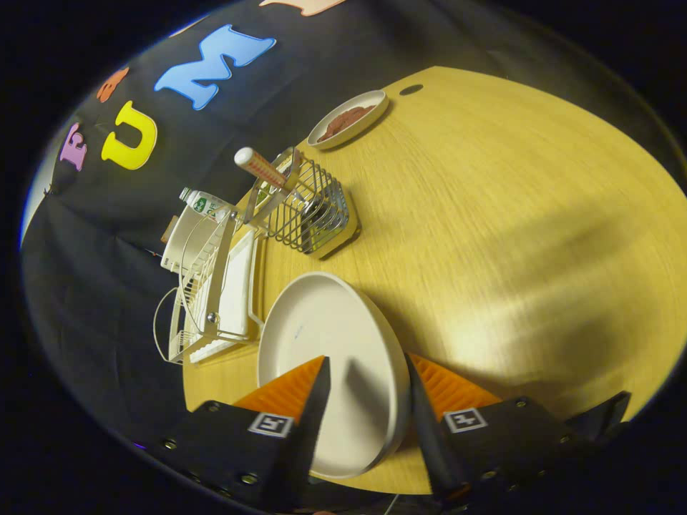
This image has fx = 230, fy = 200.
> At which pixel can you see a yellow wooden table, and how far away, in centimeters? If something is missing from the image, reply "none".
column 510, row 236, 13 cm
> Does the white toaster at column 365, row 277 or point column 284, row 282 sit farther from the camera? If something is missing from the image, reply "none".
none
